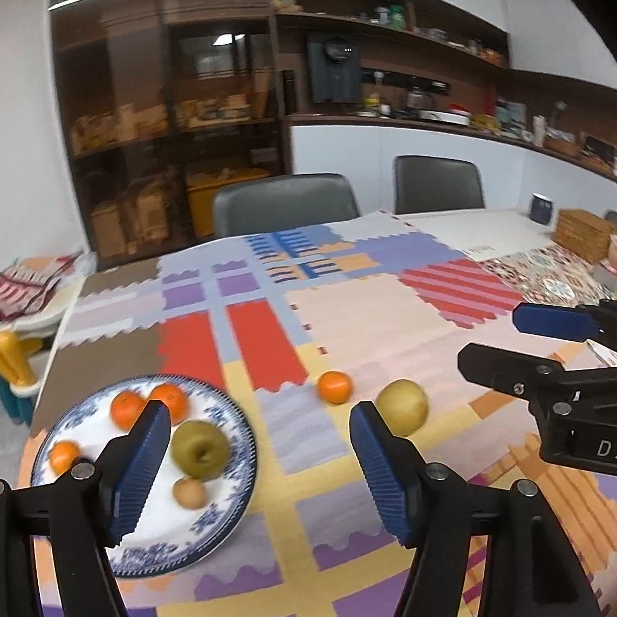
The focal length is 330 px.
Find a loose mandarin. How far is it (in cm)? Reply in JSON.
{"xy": [335, 386], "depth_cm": 30.1}
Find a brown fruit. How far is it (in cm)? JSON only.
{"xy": [190, 492], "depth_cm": 22.2}
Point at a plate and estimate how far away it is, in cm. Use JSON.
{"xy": [232, 516], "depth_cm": 21.1}
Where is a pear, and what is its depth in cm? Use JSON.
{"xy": [402, 406], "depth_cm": 24.8}
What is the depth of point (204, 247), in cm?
68.6
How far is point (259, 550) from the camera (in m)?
0.200
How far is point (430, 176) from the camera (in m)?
0.908
